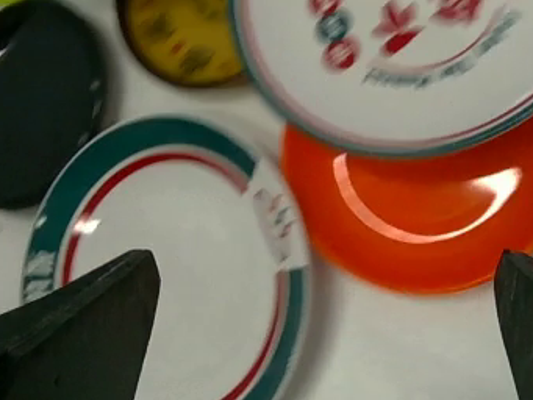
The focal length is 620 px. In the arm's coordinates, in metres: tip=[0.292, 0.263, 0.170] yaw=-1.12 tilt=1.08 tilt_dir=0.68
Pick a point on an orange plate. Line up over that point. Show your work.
Orange plate: pixel (416, 227)
Where the gripper would land: (457, 277)
Error right in the picture ≈ -0.020 m
Error up in the picture ≈ 0.025 m
Picture right, in the arm's axes = (cos(yaw), sin(yaw)) = (cos(-1.12), sin(-1.12)) = (0.436, -0.900)
Picture up, in the arm's axes = (-sin(yaw), cos(yaw)) = (0.900, 0.436)
Move = error right · picture right + error up · picture up = -0.020 · (0.436, -0.900) + 0.025 · (0.900, 0.436) = (0.014, 0.029) m
Goal = tip + move = (0.292, 0.263) + (0.014, 0.029) = (0.306, 0.292) m
Length of the move = √(0.014² + 0.029²) = 0.032 m
Lined up before the move (within 0.02 m)? 0.032 ≥ 0.02, so no
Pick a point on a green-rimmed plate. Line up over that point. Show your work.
Green-rimmed plate: pixel (174, 188)
Where the gripper would land: (457, 277)
Error right in the picture ≈ -0.171 m
Error up in the picture ≈ 0.055 m
Picture right, in the arm's axes = (cos(yaw), sin(yaw)) = (cos(-1.12), sin(-1.12)) = (0.436, -0.900)
Picture up, in the arm's axes = (-sin(yaw), cos(yaw)) = (0.900, 0.436)
Move = error right · picture right + error up · picture up = -0.171 · (0.436, -0.900) + 0.055 · (0.900, 0.436) = (-0.025, 0.178) m
Goal = tip + move = (0.292, 0.263) + (-0.025, 0.178) = (0.267, 0.441) m
Length of the move = √((-0.025)² + 0.178²) = 0.180 m
Lined up before the move (within 0.02 m)? 0.180 ≥ 0.02, so no
